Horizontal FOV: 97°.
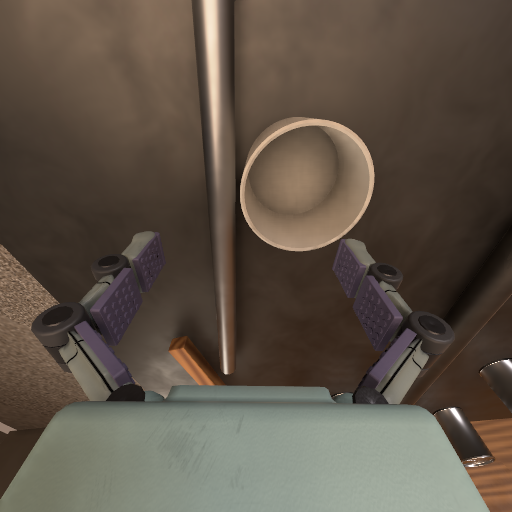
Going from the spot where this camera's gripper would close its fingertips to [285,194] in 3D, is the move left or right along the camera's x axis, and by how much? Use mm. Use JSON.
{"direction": "right", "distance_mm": 31}

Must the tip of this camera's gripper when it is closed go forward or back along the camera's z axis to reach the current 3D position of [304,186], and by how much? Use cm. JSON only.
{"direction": "forward", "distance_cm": 7.0}

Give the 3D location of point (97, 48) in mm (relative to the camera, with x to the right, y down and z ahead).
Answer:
(-112, -146, 159)

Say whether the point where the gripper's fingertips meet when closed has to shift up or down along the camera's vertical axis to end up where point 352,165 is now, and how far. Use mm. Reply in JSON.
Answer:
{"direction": "up", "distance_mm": 65}

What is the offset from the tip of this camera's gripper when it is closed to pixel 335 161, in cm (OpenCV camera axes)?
(7.3, -7.9, 5.8)

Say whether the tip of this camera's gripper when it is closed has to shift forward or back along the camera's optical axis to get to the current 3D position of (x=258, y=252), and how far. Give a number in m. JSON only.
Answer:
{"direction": "forward", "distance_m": 0.118}

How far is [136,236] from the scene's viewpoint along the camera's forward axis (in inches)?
4.89

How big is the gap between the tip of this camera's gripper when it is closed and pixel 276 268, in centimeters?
13.6

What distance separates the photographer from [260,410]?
0.045 meters

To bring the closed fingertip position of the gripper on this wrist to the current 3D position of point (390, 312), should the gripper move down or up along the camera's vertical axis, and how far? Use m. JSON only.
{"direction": "down", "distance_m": 0.026}

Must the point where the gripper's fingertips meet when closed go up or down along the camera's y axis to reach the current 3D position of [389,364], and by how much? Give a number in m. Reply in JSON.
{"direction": "down", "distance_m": 0.037}

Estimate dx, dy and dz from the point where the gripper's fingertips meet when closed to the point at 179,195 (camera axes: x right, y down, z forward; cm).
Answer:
(-7.1, -5.5, 8.0)

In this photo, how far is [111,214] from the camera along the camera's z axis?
0.755 ft

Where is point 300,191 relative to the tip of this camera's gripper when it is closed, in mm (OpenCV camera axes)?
(45, -57, 73)

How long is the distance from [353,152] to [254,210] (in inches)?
3.26

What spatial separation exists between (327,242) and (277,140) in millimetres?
94

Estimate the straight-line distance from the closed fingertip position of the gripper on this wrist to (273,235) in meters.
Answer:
0.049

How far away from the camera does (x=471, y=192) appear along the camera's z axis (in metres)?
0.221

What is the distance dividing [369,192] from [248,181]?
3.81 inches

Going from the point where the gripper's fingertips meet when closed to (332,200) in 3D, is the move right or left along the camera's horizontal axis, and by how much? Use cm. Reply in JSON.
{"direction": "right", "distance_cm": 7.2}
